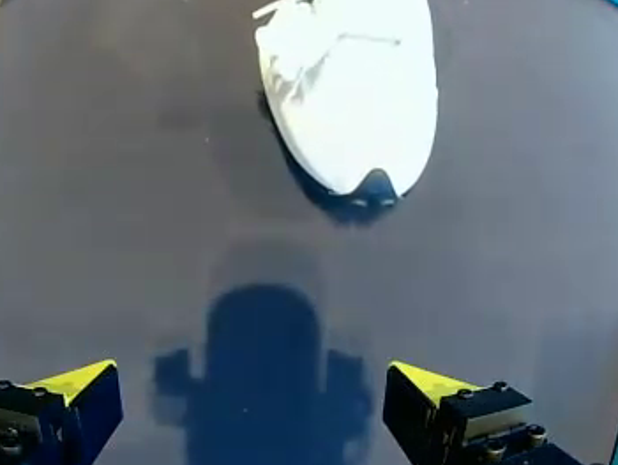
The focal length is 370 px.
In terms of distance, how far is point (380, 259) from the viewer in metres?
0.231

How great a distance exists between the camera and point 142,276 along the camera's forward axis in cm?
21.3

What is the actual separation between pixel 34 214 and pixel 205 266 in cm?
13.5

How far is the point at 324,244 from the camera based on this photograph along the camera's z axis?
0.749 feet

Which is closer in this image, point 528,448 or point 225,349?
point 528,448

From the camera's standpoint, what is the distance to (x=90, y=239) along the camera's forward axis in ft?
0.698

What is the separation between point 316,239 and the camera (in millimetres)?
228

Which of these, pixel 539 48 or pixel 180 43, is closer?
pixel 180 43

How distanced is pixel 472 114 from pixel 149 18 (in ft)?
0.861

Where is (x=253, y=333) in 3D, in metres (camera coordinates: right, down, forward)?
(-0.033, 0.061, 0.216)

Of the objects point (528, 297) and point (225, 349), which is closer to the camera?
point (225, 349)

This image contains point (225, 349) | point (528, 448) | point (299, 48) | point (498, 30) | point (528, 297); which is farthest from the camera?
point (498, 30)

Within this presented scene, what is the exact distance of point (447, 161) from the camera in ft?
0.805

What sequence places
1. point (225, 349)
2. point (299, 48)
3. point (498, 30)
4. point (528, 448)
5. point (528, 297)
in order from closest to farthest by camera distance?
point (528, 448)
point (299, 48)
point (225, 349)
point (528, 297)
point (498, 30)

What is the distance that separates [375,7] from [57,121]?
0.232 meters

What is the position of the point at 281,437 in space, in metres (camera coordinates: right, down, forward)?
(-0.013, 0.129, 0.208)

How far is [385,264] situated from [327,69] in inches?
4.77

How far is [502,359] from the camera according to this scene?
0.229m

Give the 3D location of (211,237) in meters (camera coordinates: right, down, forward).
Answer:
(-0.060, 0.003, 0.222)

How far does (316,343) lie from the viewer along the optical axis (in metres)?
0.219

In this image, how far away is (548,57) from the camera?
276mm

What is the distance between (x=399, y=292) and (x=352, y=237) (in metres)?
0.046

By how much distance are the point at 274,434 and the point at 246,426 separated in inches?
0.72
